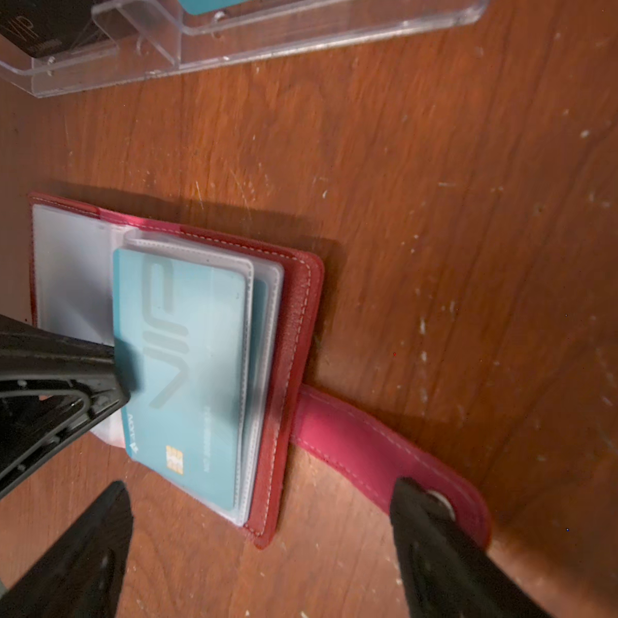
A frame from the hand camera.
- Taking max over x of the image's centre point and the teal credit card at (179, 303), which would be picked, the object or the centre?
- The centre.
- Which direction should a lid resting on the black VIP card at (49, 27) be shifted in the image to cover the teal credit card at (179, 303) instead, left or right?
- Right.
